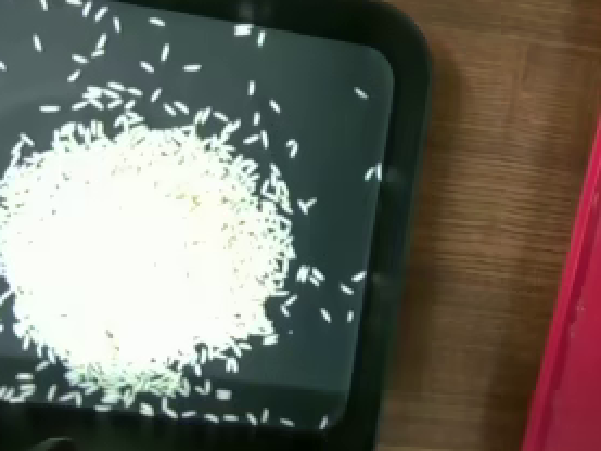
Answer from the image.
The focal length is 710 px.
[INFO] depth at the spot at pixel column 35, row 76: 30 cm
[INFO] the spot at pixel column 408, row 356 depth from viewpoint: 30 cm
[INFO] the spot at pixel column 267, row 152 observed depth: 29 cm
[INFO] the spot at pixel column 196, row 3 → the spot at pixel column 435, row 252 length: 14 cm
